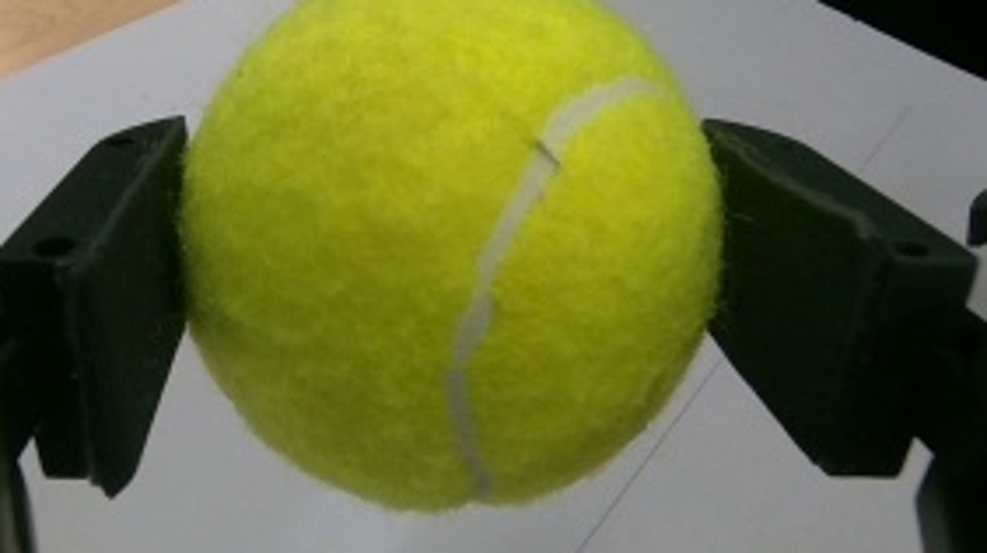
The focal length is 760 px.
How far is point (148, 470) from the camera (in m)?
0.229
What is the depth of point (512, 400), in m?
0.068
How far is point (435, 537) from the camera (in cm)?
22.6
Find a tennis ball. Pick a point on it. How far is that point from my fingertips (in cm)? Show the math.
Where the fingertips would meet: pixel (424, 204), depth: about 10.8 cm
Tennis ball: pixel (449, 204), depth: about 6.3 cm
Forward = object depth - fingertip depth = 6.3 - 10.8 = -4.5 cm
Right of the fingertips: about 0.0 cm
Down from the fingertips: about 0.2 cm
Distance = sqrt(forward^2 + right^2 + down^2) = sqrt((-4.5)^2 + 0.0^2 + 0.2^2) = 4.5 cm
